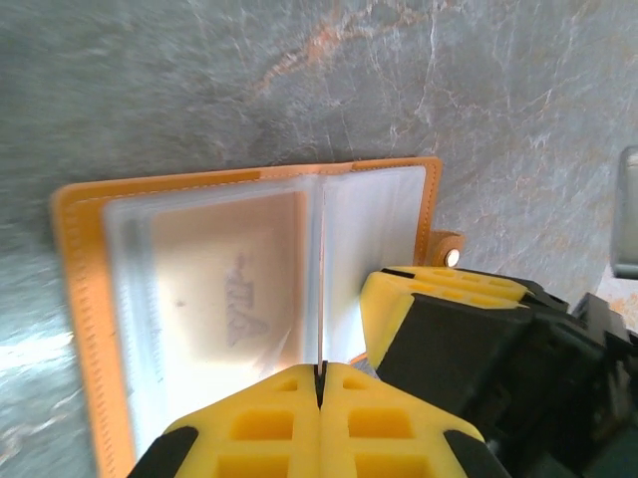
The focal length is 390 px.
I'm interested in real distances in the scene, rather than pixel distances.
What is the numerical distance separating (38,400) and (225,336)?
0.06 meters

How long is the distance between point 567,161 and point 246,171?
30.2cm

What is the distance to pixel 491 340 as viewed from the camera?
125mm

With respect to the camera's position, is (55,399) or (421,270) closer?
(55,399)

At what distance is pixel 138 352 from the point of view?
0.12 metres

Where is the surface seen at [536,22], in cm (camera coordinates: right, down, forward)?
(12.5, -12.2, 21.8)

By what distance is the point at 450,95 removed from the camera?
188 mm

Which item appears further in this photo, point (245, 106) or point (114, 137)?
point (245, 106)

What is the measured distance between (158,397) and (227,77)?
0.334ft

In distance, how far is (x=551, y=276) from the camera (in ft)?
1.28

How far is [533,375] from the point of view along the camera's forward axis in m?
0.12

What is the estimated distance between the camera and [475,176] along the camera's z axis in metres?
0.23

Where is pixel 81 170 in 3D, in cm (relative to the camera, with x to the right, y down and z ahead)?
(-5.9, -1.8, 9.9)

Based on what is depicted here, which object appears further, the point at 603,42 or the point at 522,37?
the point at 603,42

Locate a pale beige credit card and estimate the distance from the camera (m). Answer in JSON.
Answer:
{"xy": [224, 289], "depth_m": 0.128}

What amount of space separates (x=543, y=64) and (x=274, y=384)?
0.26 metres

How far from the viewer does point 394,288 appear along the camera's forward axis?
0.15 m

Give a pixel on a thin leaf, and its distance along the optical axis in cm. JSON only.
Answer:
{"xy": [321, 289], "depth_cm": 16.1}

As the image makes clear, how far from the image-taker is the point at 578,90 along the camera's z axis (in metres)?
0.28

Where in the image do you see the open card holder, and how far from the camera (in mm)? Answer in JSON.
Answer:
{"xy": [85, 300], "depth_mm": 105}
